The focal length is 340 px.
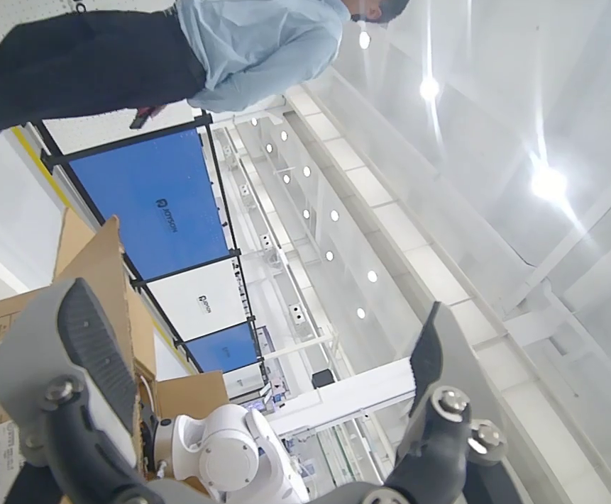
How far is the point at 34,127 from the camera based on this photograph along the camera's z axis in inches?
79.19

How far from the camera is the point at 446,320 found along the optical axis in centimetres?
11.2

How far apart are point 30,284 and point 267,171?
5.860 m

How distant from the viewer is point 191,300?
365.3 cm

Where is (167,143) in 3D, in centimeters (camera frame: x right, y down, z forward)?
(-99.0, -78.6, 240.5)

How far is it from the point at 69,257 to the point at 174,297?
339.2 cm

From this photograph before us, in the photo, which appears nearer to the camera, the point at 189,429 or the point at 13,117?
the point at 189,429

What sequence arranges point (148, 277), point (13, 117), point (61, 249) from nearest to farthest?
point (61, 249)
point (13, 117)
point (148, 277)

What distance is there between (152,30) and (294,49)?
0.454 metres

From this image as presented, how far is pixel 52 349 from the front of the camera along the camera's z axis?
0.241ft

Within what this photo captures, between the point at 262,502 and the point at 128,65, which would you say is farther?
the point at 128,65

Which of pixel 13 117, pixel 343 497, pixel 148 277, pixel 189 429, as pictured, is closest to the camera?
pixel 343 497

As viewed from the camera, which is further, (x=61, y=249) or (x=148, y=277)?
(x=148, y=277)

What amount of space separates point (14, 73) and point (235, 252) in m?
2.502

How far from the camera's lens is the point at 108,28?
1.031 metres

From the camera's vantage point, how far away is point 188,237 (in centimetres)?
304.3

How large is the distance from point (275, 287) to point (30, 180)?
459.4 centimetres

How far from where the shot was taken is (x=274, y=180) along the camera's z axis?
276.73 inches

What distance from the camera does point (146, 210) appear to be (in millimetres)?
2685

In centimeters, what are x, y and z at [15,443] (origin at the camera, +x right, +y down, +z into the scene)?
(-22.9, 15.1, 22.1)

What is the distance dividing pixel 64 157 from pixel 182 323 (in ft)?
7.498

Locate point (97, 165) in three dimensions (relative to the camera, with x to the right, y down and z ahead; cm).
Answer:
(-147.5, -62.9, 229.6)

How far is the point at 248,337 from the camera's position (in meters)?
4.591
